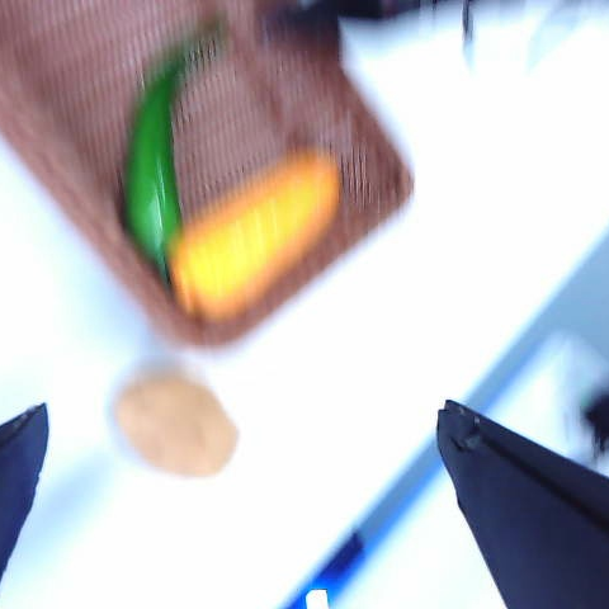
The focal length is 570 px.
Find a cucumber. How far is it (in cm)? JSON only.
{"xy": [155, 165], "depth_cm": 36.3}
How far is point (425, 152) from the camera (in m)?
0.573
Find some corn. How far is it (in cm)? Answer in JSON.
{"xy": [256, 235], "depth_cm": 36.3}
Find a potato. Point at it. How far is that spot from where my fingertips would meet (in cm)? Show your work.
Where the fingertips would meet: at (245, 421), depth ≈ 13.3 cm
Potato: at (176, 426), depth ≈ 38.9 cm
Forward = object depth - fingertip depth = 38.9 - 13.3 = 25.6 cm
Right of the fingertips ≈ -4.6 cm
Down from the fingertips ≈ 5.5 cm
Straight-line distance = sqrt(forward^2 + right^2 + down^2) = sqrt(25.6^2 + (-4.6)^2 + 5.5^2) = 26.6 cm
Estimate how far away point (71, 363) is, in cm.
39.6
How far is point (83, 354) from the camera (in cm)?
40.0
